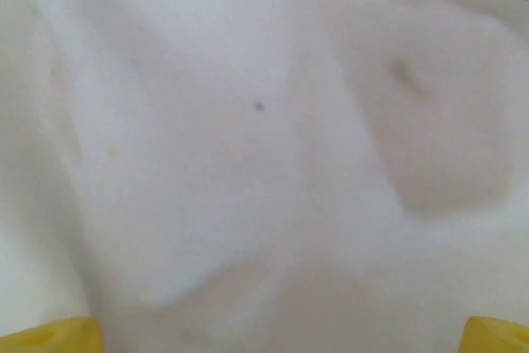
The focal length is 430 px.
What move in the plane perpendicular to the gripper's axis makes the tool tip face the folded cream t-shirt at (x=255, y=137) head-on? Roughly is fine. left by 8 millimetres; up by 28 millimetres
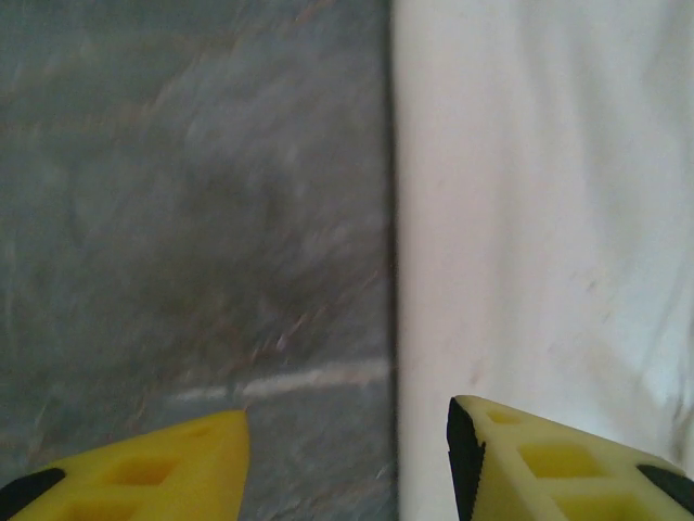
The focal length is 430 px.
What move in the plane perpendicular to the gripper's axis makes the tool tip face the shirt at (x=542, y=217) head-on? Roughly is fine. right by 66 millimetres; up by 23 millimetres
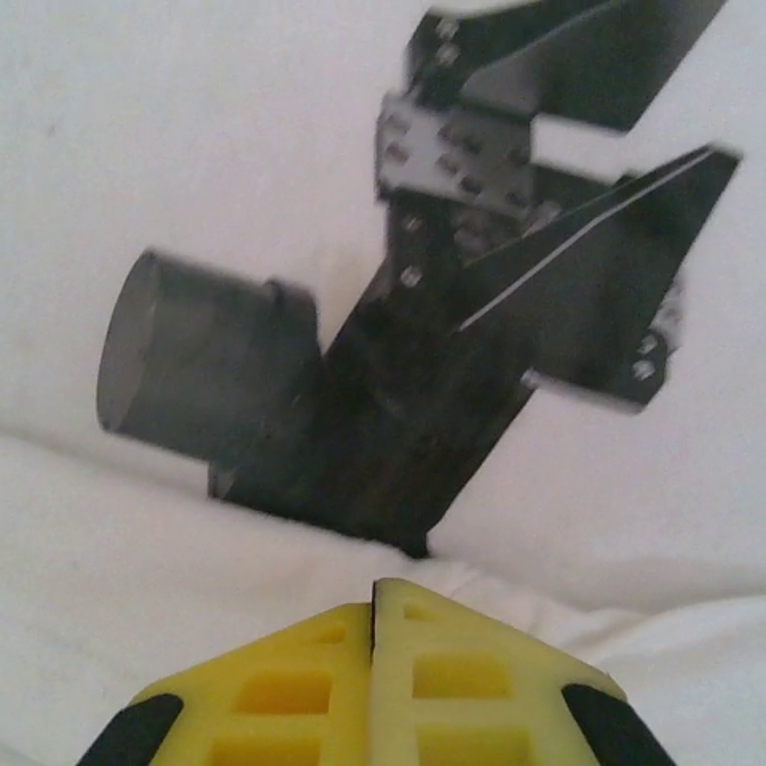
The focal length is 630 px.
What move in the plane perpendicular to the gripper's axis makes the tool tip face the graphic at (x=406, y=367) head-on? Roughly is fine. right by 6 millimetres; up by 23 millimetres
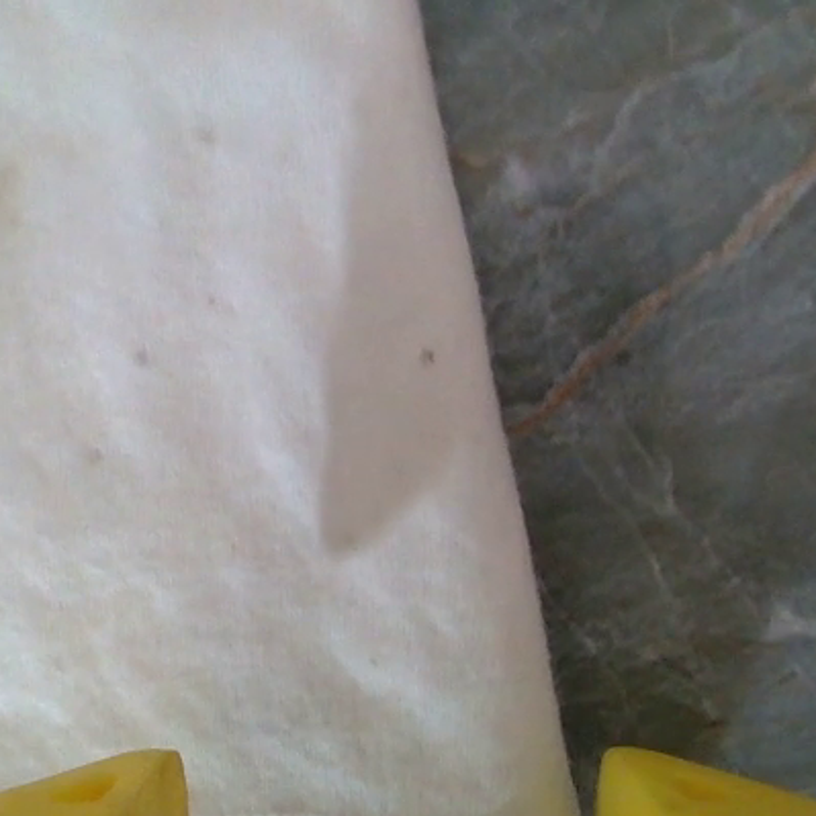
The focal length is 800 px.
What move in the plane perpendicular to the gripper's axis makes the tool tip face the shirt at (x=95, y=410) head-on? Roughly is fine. left by 38 millimetres; up by 36 millimetres
